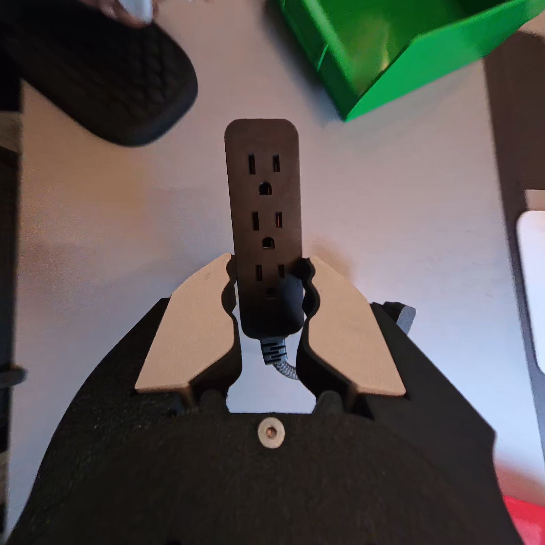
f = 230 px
**Is the power strip @ (264, 206) nearer the camera than pixel (166, 436), or is it the reverse?
(a) the power strip @ (264, 206) (b) pixel (166, 436)**
b

**Q: distance between pixel (71, 198) and the power strip @ (264, 206)?
(a) 13 centimeters (b) 21 centimeters**
b

**How far off is pixel (486, 160) from whoever took this picture?
(a) 32 centimeters (b) 18 centimeters**
a

**Is it pixel (32, 265) or pixel (286, 148) that's farther from the camera?
(a) pixel (286, 148) (b) pixel (32, 265)**
b

**From the camera's viewpoint, is pixel (71, 198) closer in than pixel (301, 526)?
(a) No (b) Yes**
a

**Give the 3D distance separating pixel (486, 160) and pixel (32, 265).
(a) 400 centimeters (b) 106 centimeters (c) 206 centimeters (d) 55 centimeters**
d

